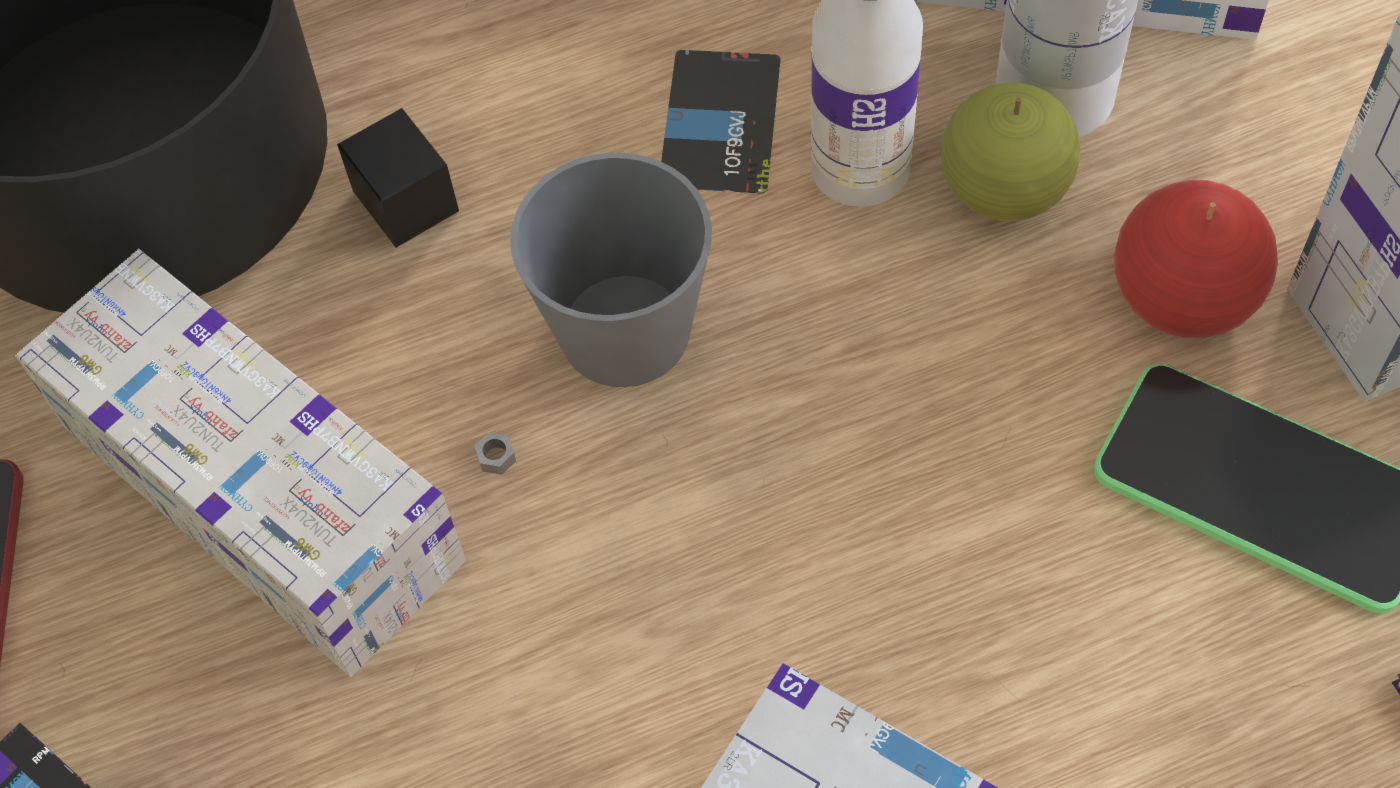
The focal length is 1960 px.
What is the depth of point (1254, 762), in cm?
81.3
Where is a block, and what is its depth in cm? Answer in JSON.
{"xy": [398, 177], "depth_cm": 92.7}
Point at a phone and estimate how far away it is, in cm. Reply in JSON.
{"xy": [1259, 484], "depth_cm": 86.6}
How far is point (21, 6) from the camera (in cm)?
100.3
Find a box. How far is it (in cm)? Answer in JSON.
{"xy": [246, 459], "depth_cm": 82.5}
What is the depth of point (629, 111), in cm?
99.1
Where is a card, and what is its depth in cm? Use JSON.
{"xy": [722, 119], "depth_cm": 98.5}
